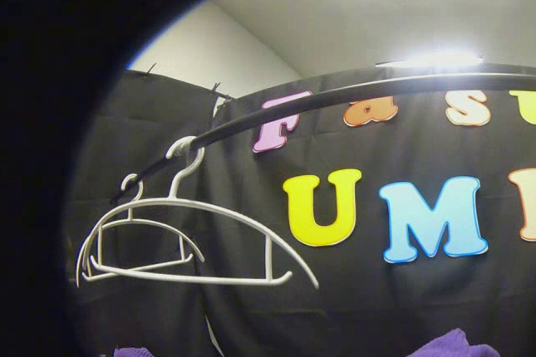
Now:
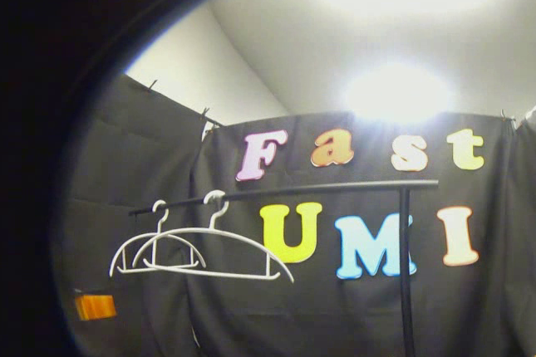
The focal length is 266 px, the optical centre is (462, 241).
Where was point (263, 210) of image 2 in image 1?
[287, 183]
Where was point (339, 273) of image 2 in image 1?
[387, 256]
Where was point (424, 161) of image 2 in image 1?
[486, 115]
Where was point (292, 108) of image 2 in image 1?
[317, 85]
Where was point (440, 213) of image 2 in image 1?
[513, 176]
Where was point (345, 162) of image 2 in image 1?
[387, 118]
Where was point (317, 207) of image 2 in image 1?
[355, 174]
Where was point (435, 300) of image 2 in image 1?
[511, 285]
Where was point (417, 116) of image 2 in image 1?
[470, 68]
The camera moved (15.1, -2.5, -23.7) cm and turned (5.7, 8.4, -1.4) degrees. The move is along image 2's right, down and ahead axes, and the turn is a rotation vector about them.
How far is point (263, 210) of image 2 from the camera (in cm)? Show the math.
Same point in image 1: (287, 183)
Lens distortion: too large to triangulate
Estimated depth ~ 100.3 cm
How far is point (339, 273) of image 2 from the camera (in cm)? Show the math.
Same point in image 1: (387, 256)
Lens distortion: too large to triangulate
Estimated depth ~ 105.9 cm
